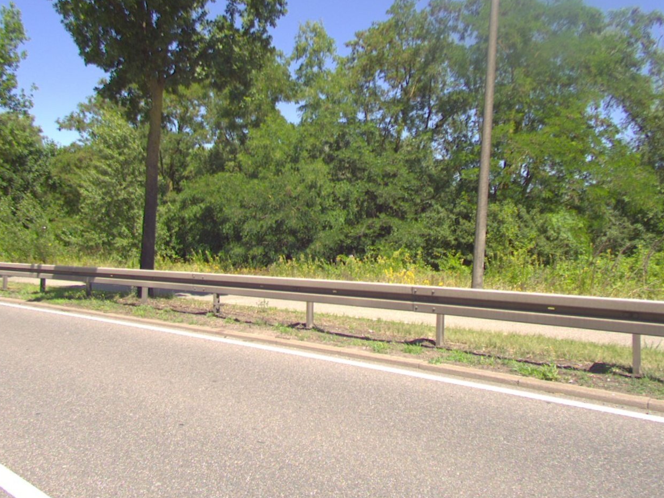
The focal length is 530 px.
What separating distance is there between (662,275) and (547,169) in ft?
22.6

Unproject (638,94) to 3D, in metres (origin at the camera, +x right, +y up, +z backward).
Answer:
(10.74, 5.34, -19.44)

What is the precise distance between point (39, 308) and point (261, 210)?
12130 mm

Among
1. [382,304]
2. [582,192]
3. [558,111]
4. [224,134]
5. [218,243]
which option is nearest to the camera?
[382,304]

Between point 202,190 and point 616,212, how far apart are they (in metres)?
17.9

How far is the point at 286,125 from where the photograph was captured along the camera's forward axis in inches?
992

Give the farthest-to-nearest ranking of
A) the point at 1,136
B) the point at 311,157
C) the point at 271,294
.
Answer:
the point at 311,157 → the point at 1,136 → the point at 271,294

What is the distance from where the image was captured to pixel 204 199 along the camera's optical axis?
27813mm

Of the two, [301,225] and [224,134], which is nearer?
[301,225]

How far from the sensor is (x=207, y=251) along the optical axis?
26.7 metres

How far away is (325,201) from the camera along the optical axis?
2079 centimetres

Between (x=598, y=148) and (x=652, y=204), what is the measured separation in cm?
260

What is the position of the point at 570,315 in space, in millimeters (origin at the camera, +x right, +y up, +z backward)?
(2252, -603, -5281)

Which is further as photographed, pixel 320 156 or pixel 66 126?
pixel 66 126

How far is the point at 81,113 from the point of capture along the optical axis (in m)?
28.4

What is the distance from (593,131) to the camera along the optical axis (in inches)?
778

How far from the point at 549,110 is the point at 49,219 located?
1020 inches

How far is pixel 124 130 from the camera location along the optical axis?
76.1 feet

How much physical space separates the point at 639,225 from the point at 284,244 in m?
12.9

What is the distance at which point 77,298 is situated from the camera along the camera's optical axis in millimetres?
11226

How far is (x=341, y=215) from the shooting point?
69.9 ft

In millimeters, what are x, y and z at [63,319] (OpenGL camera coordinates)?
(-4673, -1202, -8968)

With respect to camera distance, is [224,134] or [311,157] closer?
[311,157]
